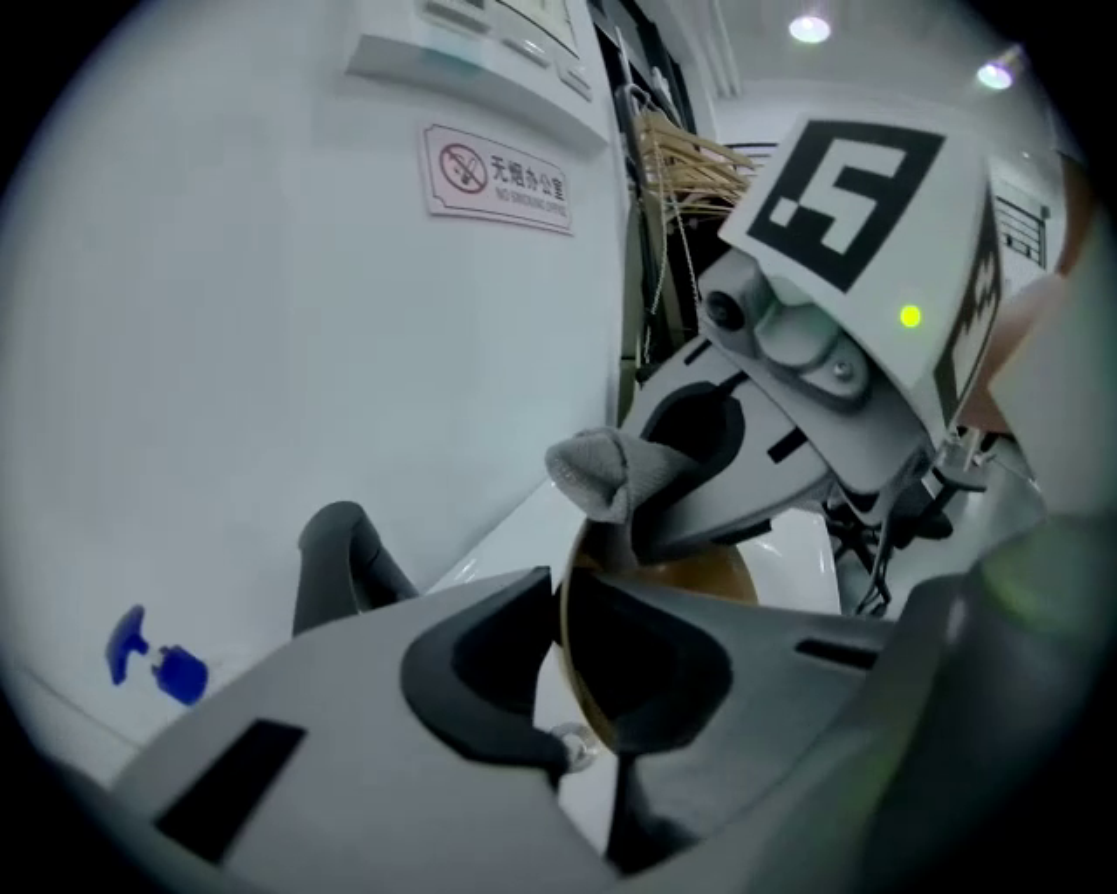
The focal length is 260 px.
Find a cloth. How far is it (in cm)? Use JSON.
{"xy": [603, 470], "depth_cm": 8.7}
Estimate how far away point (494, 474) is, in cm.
34.0
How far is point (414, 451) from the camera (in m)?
0.25
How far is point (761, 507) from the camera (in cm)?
6.9
